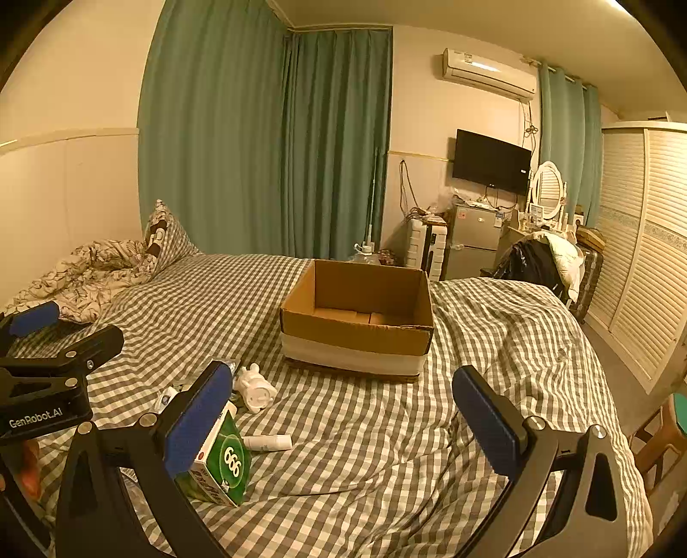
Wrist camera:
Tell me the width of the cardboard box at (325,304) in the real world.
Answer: 21.0 cm
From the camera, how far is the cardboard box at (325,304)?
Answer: 55.6 cm
